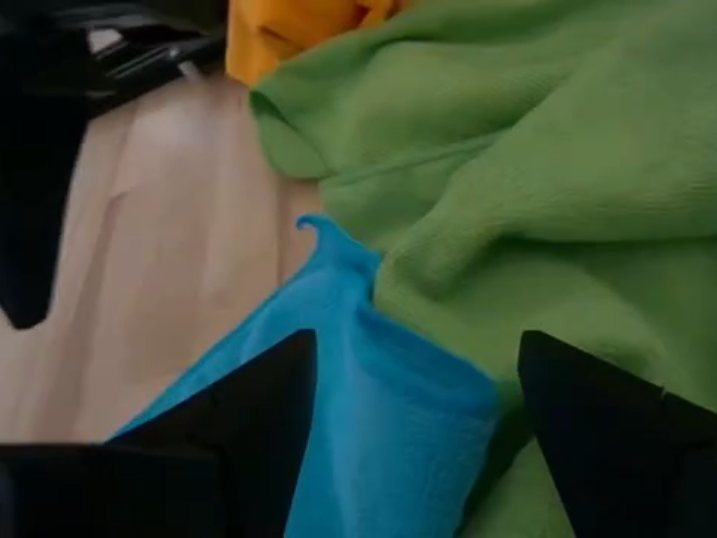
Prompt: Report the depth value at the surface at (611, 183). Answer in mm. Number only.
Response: 138

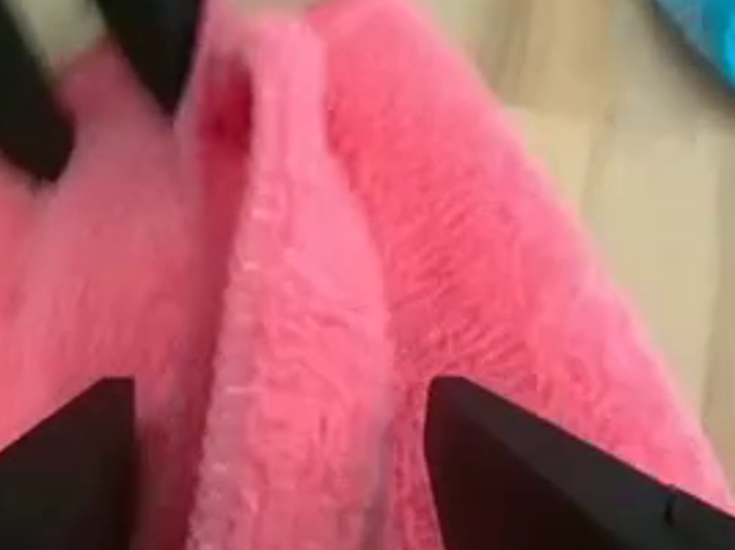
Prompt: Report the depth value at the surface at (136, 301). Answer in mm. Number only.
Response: 114

